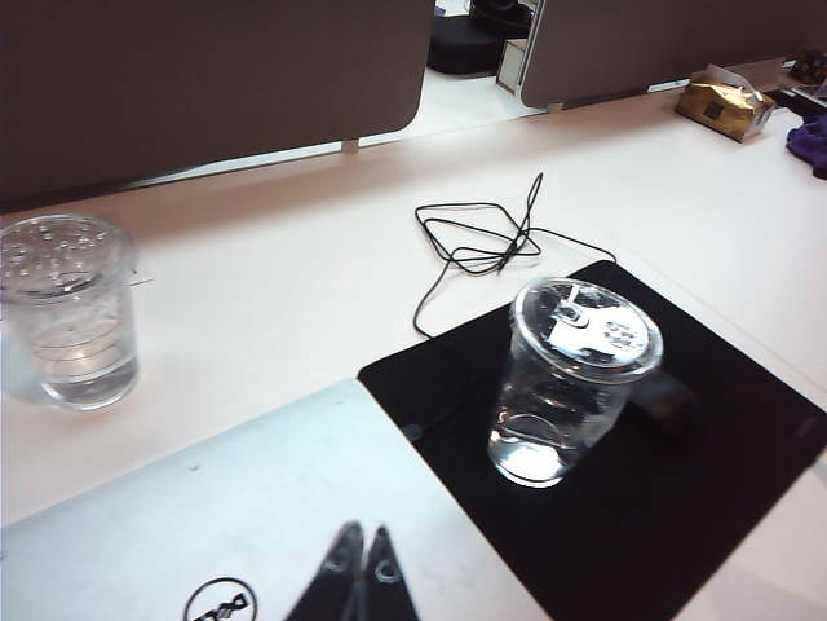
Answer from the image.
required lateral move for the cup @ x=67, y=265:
left
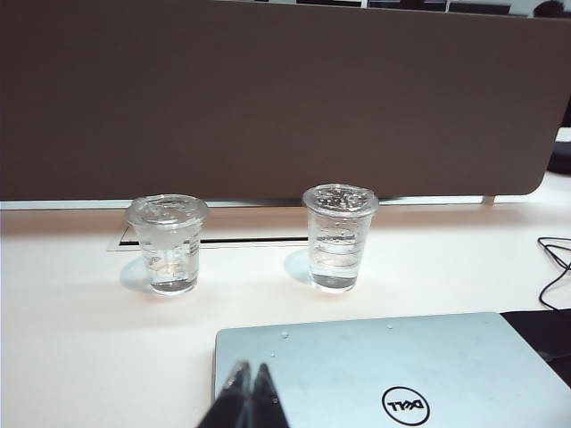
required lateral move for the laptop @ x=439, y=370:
right
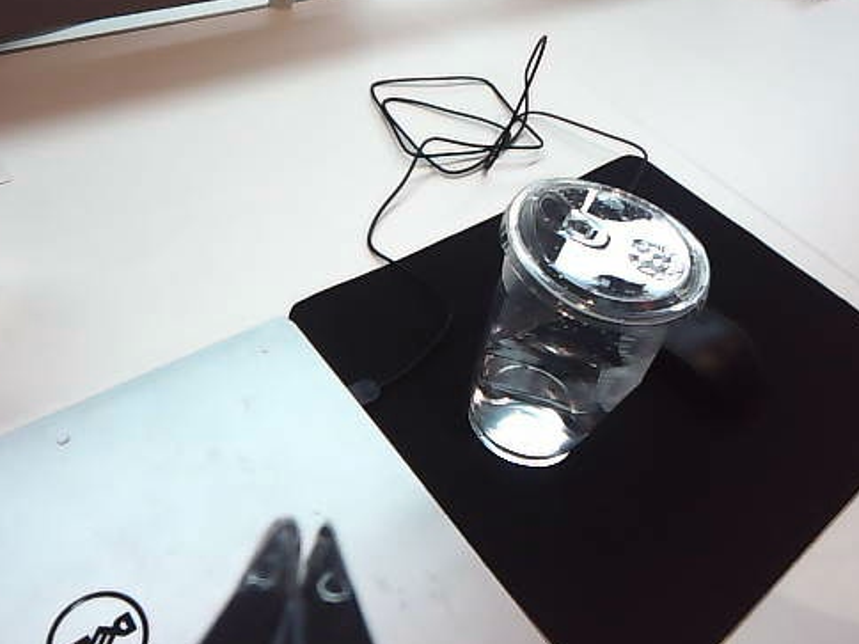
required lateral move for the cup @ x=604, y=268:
right
